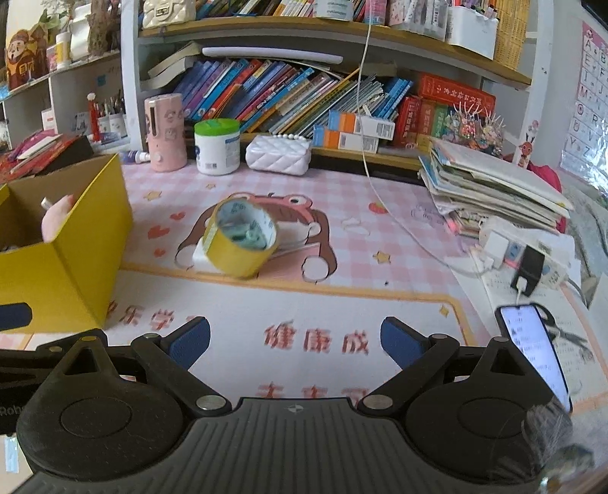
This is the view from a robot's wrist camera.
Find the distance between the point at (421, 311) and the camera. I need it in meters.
I'd estimate 0.297 m.
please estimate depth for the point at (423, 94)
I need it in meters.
Somewhere near 0.549 m.
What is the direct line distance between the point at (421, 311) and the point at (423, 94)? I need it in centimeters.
Around 53.8 cm.
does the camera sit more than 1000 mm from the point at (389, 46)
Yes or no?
no
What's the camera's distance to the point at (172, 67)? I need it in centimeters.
About 51.6 cm from the camera.
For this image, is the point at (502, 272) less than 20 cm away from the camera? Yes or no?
no
